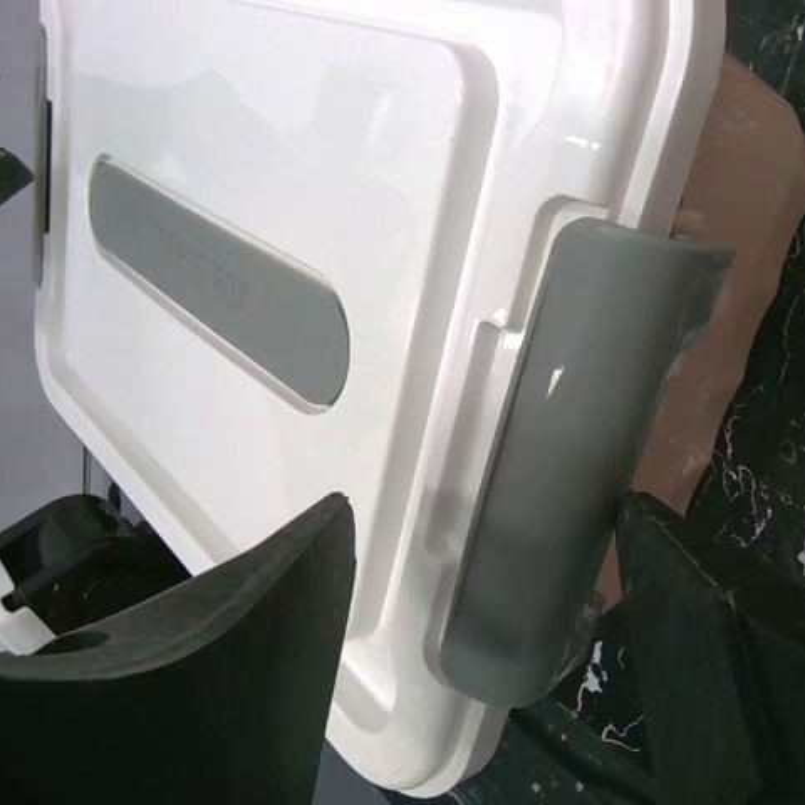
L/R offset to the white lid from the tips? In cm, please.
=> left by 1.7
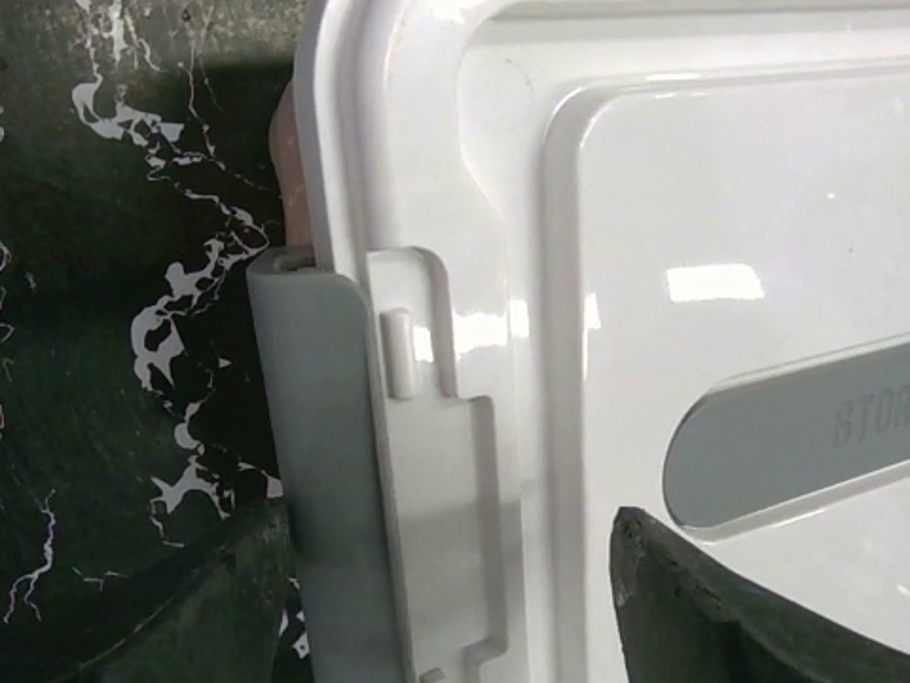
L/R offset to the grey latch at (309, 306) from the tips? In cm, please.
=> left by 2.1
